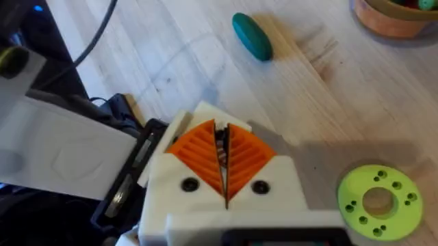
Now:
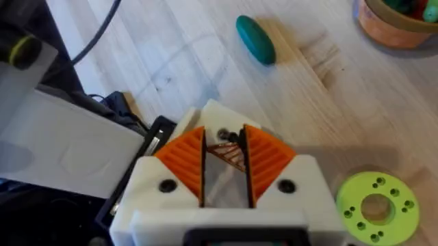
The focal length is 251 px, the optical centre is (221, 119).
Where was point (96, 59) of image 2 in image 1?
[98, 61]
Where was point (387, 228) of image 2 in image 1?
[389, 222]
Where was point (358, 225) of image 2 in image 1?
[361, 219]
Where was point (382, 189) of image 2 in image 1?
[384, 182]
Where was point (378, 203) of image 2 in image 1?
[380, 197]
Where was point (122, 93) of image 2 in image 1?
[124, 95]
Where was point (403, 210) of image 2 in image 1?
[406, 203]
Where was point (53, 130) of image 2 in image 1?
[46, 135]
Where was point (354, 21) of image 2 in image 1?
[351, 13]
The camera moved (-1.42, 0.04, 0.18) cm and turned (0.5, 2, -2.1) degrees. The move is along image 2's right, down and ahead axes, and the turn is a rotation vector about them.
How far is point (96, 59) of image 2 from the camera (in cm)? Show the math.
Same point in image 1: (98, 61)
Lens distortion: small
Corrected for the turn = (98, 61) rotated by (-0.5, -2, 2.1) degrees = (89, 58)
Shift in x = 89 - 96 = -7 px, too small to triangulate
Depth by eye ~ 46.8 cm
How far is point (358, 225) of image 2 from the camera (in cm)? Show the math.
Same point in image 1: (361, 219)
Lens distortion: small
Corrected for the turn = (361, 219) rotated by (-0.5, -2, 2.1) degrees = (346, 225)
Shift in x = 346 - 358 = -12 px
Pixels from centre = 346 - 221 = 125 px
Depth = (focal length * move right - pixels from centre * move ahead) / shift = (251 * (-1.42) - 125 * 0.18) / (-12) = (-356.42 - 22.5) / (-12) = -378.92 / (-12) = 31.6 cm
